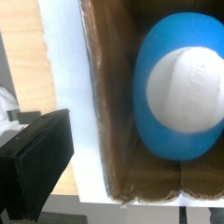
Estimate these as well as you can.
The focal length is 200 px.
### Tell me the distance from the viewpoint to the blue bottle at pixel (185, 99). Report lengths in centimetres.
6.9 centimetres

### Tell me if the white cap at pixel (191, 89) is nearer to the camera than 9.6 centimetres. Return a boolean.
true

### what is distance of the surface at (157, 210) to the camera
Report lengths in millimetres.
1107 millimetres

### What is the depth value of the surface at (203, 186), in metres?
0.121 metres

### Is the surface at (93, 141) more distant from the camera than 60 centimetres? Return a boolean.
false

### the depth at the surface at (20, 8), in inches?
12.3 inches

